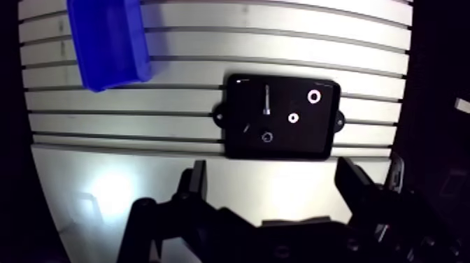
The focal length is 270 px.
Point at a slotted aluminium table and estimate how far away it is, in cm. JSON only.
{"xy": [175, 129], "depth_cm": 48.8}
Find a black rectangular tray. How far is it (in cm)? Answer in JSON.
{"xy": [317, 140], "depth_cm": 48.3}
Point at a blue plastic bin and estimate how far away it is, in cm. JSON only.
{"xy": [108, 42], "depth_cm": 42.8}
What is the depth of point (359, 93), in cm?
45.3
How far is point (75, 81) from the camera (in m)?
0.455
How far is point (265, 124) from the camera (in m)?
0.472
